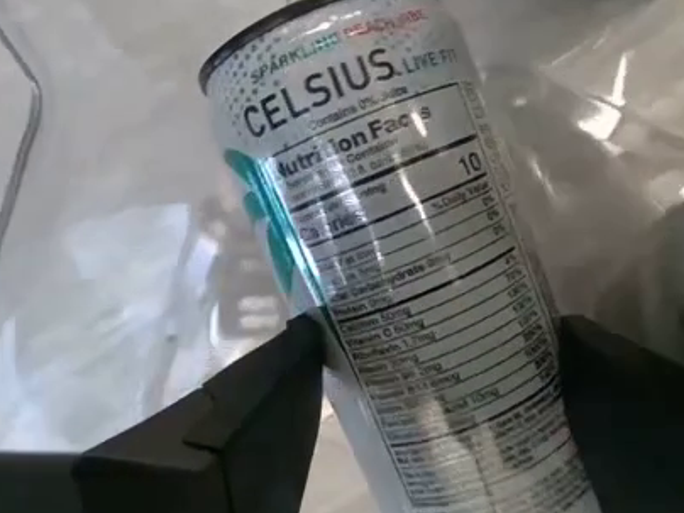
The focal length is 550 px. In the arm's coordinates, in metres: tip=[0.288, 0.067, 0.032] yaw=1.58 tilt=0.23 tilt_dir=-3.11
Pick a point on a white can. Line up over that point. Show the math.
White can: pixel (393, 263)
Going straight down, the gripper lands at: (449, 346)
Offset right in the picture ≈ -0.011 m
Offset up in the picture ≈ 0.019 m
Picture right, in the arm's axes = (cos(yaw), sin(yaw)) = (cos(1.58), sin(1.58)) = (-0.009, 1.000)
Picture up, in the arm's axes = (-sin(yaw), cos(yaw)) = (-1.000, -0.009)
Move = offset right × picture right + offset up × picture up = -0.011 × (-0.009, 1.000) + 0.019 × (-1.000, -0.009) = (-0.019, -0.011) m
Target = tip + move = (0.288, 0.067) + (-0.019, -0.011) = (0.269, 0.056) m
Distance to move = √((-0.019)² + (-0.011)²) = 0.022 m
Lined up already (within 0.02 m)? 0.022 ≥ 0.02, so no
